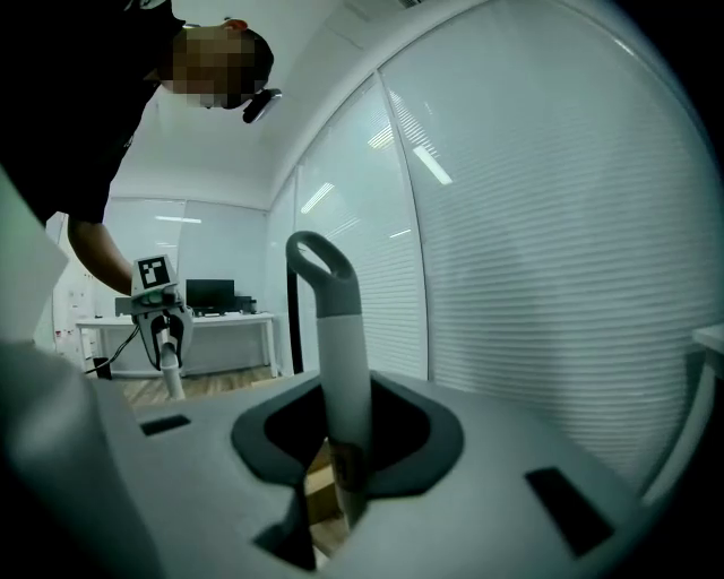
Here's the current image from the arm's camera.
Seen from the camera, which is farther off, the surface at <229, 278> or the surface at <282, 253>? The surface at <229, 278>.
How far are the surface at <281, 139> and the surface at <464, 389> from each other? 11.5 feet.
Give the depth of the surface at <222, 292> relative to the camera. 6.0 feet.
